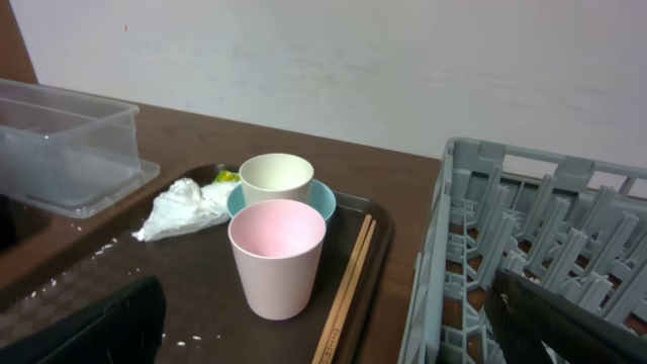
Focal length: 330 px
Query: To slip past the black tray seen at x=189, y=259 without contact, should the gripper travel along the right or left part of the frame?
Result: right
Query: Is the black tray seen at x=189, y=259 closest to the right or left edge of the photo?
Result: left
